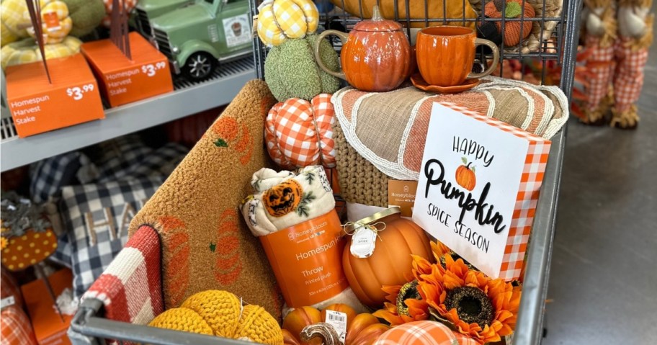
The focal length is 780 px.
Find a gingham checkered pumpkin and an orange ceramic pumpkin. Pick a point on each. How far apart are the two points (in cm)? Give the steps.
Gingham checkered pumpkin: pixel (301, 132), depth ~ 138.5 cm
Orange ceramic pumpkin: pixel (385, 260), depth ~ 132.4 cm
Gap in the image plane ~ 26.3 cm
Depth gap = 138.5 - 132.4 = 6.1 cm
Straight-line distance = sqrt(gap in the image plane**2 + depth gap**2) = sqrt(26.3**2 + 6.1**2) = 27.0 cm
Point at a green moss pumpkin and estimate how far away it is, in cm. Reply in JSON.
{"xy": [300, 69], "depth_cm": 138.8}
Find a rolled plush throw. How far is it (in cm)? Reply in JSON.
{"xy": [300, 236], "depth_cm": 132.7}
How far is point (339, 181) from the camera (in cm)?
142.5
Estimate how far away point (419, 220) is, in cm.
134.2
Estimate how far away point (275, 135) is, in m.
1.426
